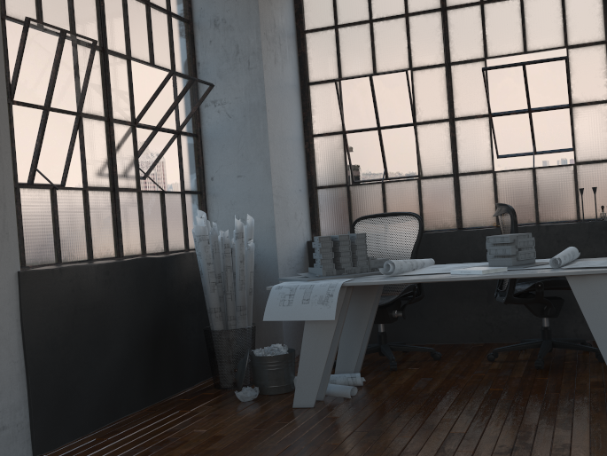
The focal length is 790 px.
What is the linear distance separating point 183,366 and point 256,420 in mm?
1154

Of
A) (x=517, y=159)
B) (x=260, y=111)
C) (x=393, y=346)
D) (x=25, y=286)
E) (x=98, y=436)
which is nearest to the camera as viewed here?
(x=25, y=286)

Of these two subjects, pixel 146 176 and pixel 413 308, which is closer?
pixel 146 176

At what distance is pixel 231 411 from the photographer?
4.47m

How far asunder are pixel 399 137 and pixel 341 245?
2062mm

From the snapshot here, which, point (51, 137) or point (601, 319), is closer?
point (601, 319)

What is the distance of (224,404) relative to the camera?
4.68m

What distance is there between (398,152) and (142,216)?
7.75ft

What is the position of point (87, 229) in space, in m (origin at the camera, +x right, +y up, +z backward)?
(-1.31, -0.01, -4.78)

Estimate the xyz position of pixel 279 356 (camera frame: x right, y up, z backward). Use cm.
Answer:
(-15, -79, -482)

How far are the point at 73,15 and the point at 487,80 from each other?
310 cm

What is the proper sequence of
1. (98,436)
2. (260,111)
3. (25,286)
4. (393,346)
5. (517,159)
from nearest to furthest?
(25,286) < (98,436) < (393,346) < (260,111) < (517,159)

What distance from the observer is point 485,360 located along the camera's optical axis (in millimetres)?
5437

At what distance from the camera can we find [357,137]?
264 inches

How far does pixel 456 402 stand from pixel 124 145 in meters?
2.70

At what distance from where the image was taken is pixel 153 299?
194 inches

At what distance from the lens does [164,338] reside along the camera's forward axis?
5018mm

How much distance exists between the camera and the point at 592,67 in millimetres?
6029

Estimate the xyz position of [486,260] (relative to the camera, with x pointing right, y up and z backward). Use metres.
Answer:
(1.44, -0.26, -6.18)

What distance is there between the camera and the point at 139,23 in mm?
5531

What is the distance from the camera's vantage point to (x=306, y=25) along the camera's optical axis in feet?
22.3

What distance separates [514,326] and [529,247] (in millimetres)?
1700

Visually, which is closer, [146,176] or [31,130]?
[31,130]
